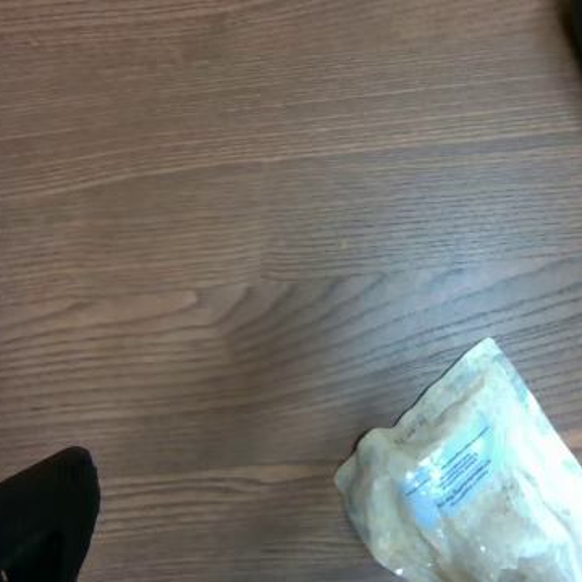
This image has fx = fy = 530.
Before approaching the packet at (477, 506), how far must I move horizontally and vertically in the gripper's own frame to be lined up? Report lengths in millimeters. Right by 70 mm, down by 192 mm.
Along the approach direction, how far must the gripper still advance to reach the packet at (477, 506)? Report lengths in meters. 0.165 m.
